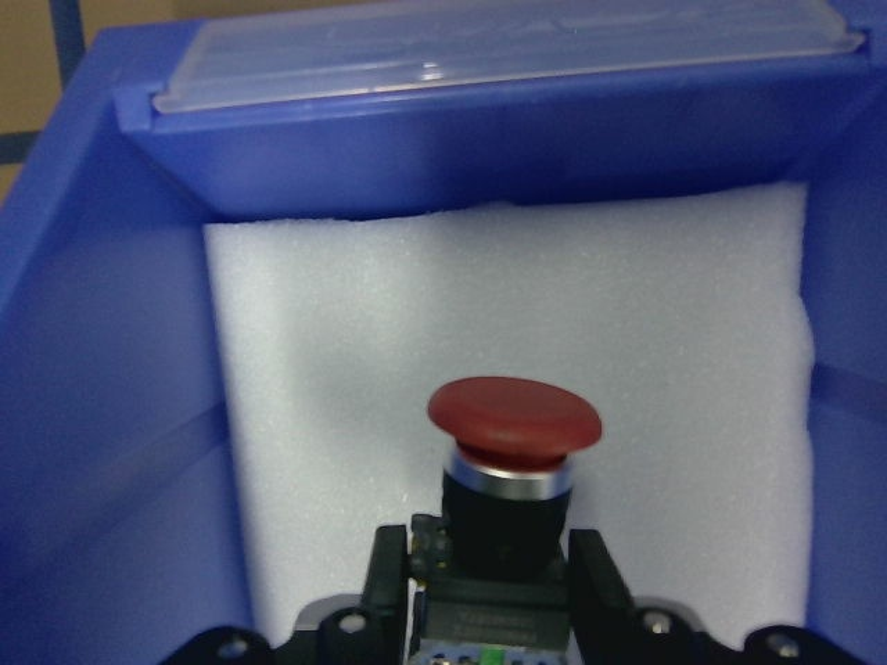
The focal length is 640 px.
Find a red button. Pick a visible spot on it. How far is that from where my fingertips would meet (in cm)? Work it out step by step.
Where the fingertips would meet: pixel (497, 565), depth ≈ 16.0 cm
Red button: pixel (509, 423), depth ≈ 12.6 cm
Ahead = object depth - fingertip depth = 12.6 - 16.0 = -3.4 cm
Right of the fingertips ≈ 0.0 cm
Down from the fingertips ≈ -4.0 cm
Straight-line distance = √(ahead² + right² + down²) = √((-3.4)² + 0.0² + (-4.0)²) = 5.2 cm
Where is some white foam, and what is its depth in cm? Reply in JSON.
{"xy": [657, 308], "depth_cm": 18.6}
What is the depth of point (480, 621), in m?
0.135
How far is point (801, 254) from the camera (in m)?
0.180
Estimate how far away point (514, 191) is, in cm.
18.1
